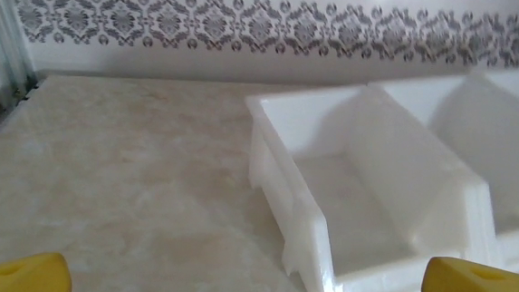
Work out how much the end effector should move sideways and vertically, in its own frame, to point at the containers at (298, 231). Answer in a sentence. The gripper should go 3.4 centimeters to the right and 7.8 centimeters down.
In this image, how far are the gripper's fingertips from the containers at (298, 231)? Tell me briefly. It's 14.0 centimeters.
